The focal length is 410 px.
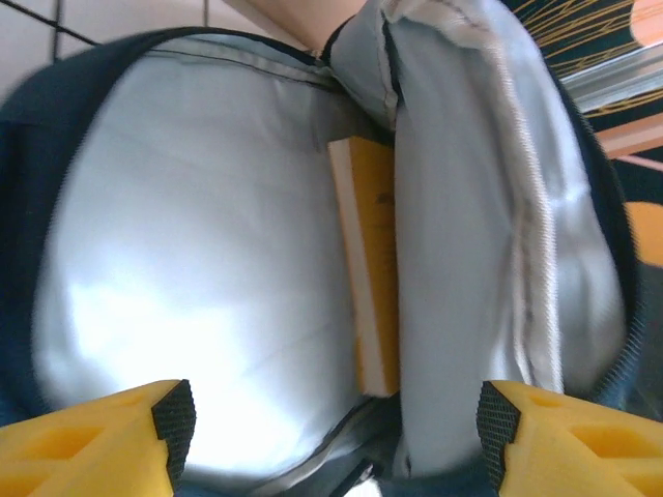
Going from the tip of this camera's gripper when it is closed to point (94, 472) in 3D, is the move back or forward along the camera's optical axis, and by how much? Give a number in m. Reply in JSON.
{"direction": "back", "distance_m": 0.036}

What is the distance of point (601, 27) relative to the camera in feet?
1.538

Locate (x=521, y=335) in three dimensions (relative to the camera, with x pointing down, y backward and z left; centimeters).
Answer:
(3.6, -17.1, -8.1)

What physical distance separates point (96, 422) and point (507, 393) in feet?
0.252

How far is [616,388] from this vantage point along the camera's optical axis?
15.0 cm

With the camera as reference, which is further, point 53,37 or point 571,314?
point 53,37

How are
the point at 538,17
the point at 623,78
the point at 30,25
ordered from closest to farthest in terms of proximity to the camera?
the point at 30,25 < the point at 538,17 < the point at 623,78

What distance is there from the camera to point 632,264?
157 mm

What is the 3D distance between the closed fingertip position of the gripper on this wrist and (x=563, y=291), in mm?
119

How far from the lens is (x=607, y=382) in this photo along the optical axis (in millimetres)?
152

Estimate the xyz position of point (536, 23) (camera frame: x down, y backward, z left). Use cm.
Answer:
(-25.5, -45.4, -23.1)

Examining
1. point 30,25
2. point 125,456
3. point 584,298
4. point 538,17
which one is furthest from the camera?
point 538,17

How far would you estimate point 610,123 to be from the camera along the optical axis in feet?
1.819

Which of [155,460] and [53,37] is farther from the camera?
[53,37]

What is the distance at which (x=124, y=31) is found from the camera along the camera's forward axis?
0.265 meters

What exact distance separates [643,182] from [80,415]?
650mm

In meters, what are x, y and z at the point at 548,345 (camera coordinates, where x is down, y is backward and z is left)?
(0.038, -0.162, -0.087)

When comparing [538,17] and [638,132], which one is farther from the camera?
[638,132]

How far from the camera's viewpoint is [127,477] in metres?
0.066

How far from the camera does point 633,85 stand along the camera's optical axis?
0.531 m

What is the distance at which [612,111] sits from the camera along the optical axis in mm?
554

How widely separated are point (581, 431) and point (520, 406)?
10 millimetres

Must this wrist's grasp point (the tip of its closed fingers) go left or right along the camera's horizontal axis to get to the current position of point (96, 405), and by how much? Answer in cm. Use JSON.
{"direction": "left", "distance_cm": 4.5}

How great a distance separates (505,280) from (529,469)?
117mm

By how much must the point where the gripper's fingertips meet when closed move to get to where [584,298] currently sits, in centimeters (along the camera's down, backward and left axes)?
(-1.5, -6.6, -9.9)

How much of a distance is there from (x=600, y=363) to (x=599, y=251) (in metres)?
0.044
